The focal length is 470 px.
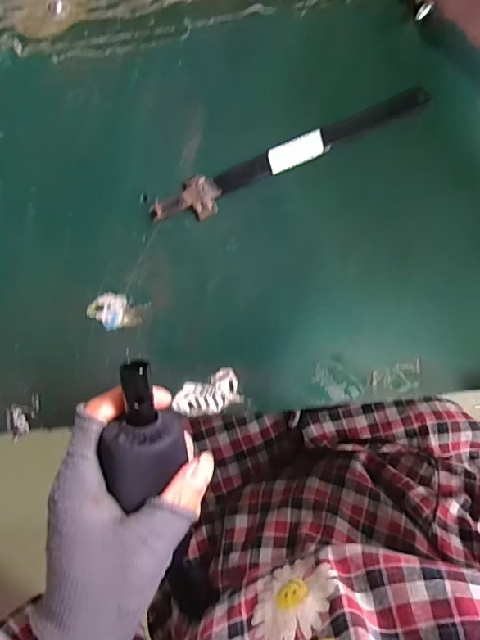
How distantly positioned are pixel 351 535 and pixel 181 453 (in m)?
0.162

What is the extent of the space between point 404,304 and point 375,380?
0.159 feet

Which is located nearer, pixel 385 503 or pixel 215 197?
pixel 215 197

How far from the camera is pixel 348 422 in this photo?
40.9cm

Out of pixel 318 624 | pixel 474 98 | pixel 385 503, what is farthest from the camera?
pixel 385 503

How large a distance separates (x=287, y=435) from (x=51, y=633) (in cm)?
24.7

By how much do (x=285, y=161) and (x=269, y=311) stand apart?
90 millimetres

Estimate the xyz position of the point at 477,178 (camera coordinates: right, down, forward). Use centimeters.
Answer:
(13.9, -8.2, 27.2)

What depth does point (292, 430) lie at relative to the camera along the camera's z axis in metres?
0.432

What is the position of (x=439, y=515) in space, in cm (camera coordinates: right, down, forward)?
(15.1, 14.8, 35.2)

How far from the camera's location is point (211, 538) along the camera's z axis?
1.280 feet

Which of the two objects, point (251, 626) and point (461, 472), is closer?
point (251, 626)

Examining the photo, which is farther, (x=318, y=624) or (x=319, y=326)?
(x=319, y=326)

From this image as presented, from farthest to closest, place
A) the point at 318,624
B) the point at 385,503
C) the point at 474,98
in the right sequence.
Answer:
the point at 385,503 → the point at 474,98 → the point at 318,624

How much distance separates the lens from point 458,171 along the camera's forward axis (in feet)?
0.893

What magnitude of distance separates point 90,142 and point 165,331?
12.9 cm

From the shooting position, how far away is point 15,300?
0.304 meters

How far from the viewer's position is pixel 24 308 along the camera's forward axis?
30.2 cm

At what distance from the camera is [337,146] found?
278 millimetres

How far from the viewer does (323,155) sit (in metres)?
0.278

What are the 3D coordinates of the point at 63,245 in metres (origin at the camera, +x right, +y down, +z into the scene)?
(-0.113, -0.048, 0.299)

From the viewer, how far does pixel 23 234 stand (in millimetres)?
298

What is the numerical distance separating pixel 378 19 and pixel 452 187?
0.361ft
